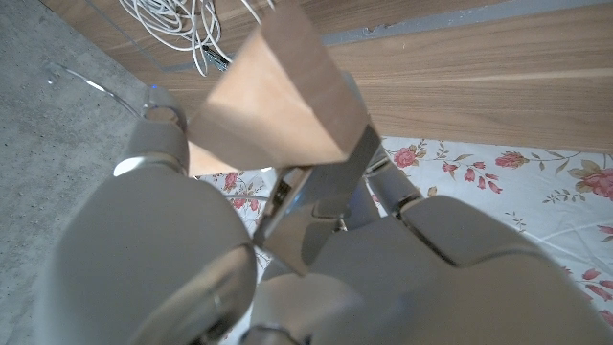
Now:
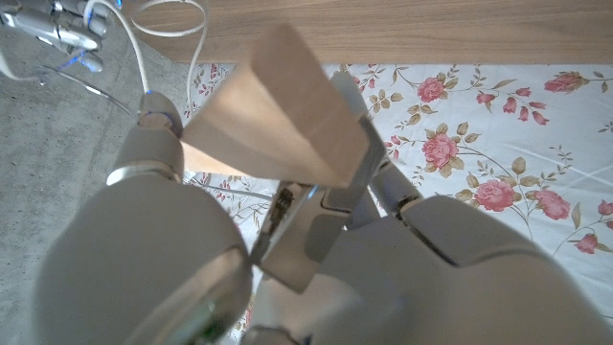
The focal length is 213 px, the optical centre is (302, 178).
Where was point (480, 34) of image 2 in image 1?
[438, 118]
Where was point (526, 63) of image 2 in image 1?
[479, 143]
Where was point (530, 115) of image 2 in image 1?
[486, 184]
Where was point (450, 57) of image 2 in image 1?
[418, 133]
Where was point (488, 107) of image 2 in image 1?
[452, 175]
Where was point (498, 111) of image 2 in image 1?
[460, 179]
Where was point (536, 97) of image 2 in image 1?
[490, 170]
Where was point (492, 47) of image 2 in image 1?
[449, 128]
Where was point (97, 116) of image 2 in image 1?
[109, 157]
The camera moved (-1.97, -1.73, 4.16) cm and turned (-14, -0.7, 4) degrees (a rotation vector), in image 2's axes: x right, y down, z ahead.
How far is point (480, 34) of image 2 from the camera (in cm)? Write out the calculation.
Same point in image 1: (438, 118)
Lens distortion: small, but non-square pixels can throw off triangulation
Estimated depth ≈ 34.5 cm
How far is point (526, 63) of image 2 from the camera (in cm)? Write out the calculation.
Same point in image 1: (479, 143)
Lens distortion: small, but non-square pixels can throw off triangulation
Estimated depth ≈ 36.9 cm
